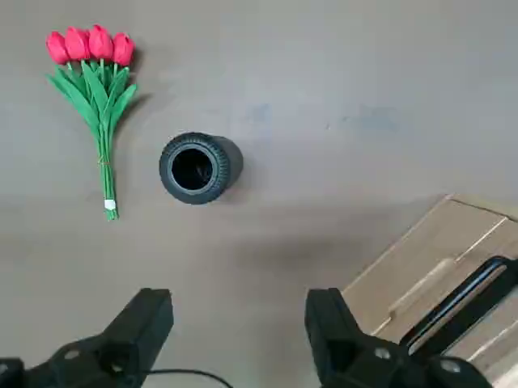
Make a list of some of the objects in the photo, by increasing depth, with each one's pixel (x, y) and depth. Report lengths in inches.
1. black vase: [196, 168], 18.3 in
2. wooden box: [458, 234], 18.7 in
3. pink tulip bouquet: [91, 71], 19.8 in

